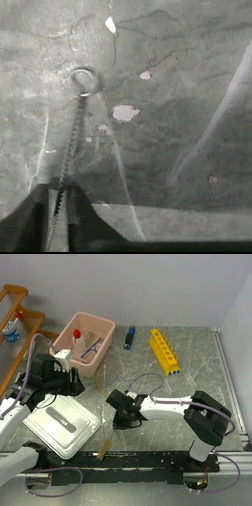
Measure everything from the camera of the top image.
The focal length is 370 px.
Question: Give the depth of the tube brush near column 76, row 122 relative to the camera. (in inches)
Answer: Close to 5.0 inches.

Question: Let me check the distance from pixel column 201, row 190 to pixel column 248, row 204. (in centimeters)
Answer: It comes to 1.6 centimeters.

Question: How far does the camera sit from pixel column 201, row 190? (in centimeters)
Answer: Maybe 13.1 centimeters.

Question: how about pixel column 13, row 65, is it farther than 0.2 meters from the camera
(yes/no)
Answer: No

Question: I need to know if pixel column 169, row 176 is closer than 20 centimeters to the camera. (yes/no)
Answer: Yes

